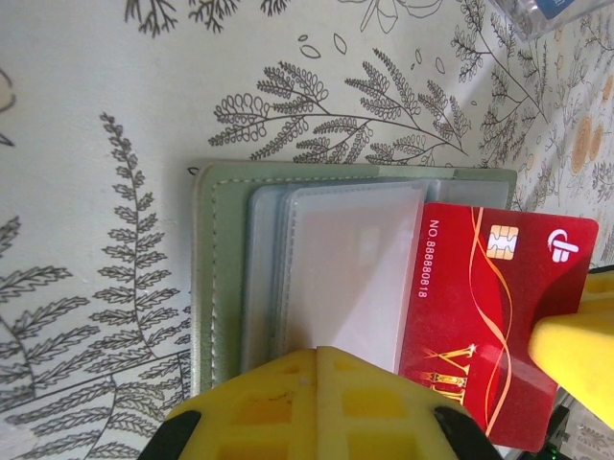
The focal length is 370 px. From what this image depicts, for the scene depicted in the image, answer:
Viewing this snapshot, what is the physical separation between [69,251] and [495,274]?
11.5cm

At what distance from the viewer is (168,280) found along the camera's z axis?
7.6cm

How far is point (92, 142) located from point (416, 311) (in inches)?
4.14

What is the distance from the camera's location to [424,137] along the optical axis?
126 mm

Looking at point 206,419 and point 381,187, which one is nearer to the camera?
point 206,419

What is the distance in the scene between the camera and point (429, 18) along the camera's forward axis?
0.374ft

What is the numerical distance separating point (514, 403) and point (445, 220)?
6.7cm

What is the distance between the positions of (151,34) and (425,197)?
92 millimetres

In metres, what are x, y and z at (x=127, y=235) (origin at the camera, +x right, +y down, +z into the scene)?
(-0.034, 0.001, 0.068)

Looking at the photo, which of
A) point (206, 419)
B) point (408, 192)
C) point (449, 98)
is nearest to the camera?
point (206, 419)

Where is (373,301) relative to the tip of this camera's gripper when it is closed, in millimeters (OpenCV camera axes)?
(17, -14, 16)

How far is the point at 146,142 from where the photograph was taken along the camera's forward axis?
67 mm

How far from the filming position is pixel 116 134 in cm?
6.3

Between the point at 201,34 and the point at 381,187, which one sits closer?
the point at 201,34

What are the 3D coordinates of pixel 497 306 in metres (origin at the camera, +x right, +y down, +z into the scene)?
(0.061, 0.025, 0.121)

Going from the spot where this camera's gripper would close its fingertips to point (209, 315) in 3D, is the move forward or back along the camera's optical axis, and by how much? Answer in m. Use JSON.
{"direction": "back", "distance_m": 0.018}

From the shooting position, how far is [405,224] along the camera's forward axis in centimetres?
11.2

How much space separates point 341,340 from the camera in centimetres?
10.3

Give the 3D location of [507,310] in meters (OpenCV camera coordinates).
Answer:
(0.064, 0.026, 0.120)

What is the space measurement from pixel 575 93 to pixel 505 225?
16.9 cm

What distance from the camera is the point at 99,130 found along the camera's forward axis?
62 mm

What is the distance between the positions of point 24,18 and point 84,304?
4.5 centimetres

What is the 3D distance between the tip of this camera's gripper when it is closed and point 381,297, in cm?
3.0

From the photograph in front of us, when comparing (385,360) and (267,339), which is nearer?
(267,339)

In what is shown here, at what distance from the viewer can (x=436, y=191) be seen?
4.87 inches

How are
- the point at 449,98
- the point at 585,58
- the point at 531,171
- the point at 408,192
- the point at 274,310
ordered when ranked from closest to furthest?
1. the point at 274,310
2. the point at 408,192
3. the point at 449,98
4. the point at 531,171
5. the point at 585,58

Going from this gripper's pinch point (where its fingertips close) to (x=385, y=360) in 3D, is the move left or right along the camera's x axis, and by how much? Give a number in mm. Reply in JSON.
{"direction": "right", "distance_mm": 23}
